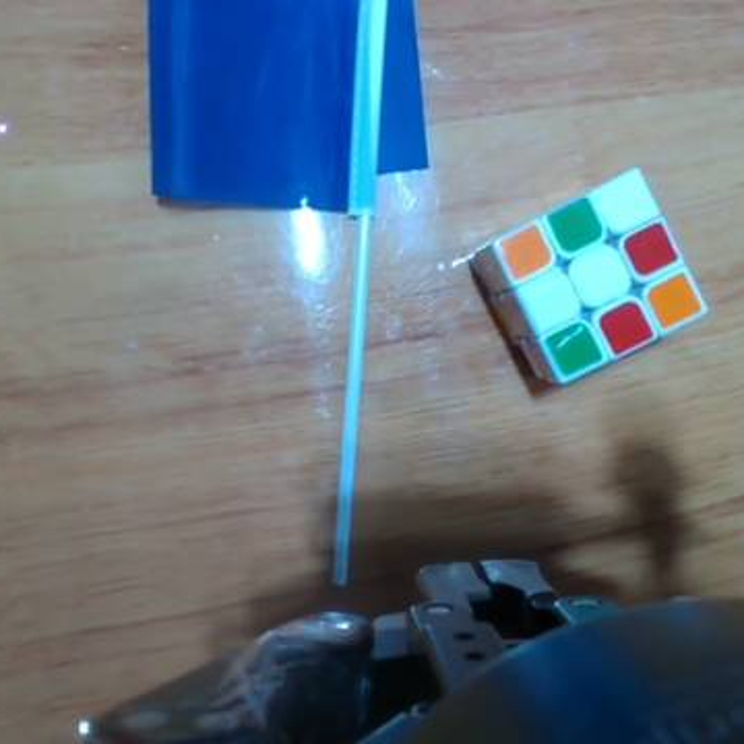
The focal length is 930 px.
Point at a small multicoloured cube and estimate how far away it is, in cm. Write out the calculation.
Position in the image: (585, 271)
Edge pixels: (553, 211), (624, 354)
Size in pixels = √((624 − 553)² + (354 − 211)²) = 160 px
True size ≈ 5.4 cm
Depth = focal length × true size / size in pixels = 930 × 5.4 / 160 = 31.4 cm
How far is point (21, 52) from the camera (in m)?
0.37
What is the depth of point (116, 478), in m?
0.38
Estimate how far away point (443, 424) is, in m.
0.38
